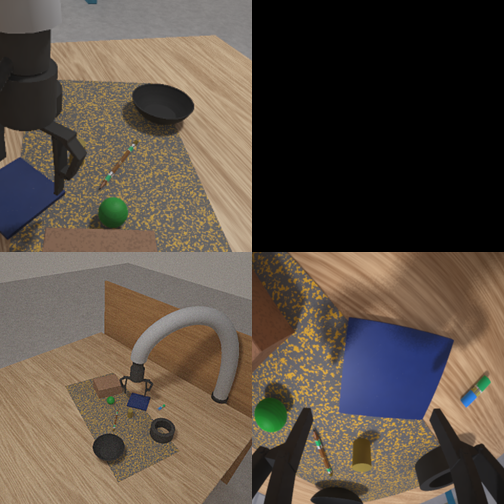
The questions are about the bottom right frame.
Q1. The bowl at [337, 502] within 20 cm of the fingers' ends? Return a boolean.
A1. false

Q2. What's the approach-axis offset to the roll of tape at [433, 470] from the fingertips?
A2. 1.6 cm

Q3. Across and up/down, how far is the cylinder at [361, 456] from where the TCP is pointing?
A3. 1.0 cm left, then 9.4 cm down

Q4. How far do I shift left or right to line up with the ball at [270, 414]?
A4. 10.9 cm left

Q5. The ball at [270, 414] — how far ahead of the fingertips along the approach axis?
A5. 1.9 cm

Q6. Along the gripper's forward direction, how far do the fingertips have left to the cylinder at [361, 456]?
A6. 2.3 cm

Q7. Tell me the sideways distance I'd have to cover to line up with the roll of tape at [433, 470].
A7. 10.7 cm right

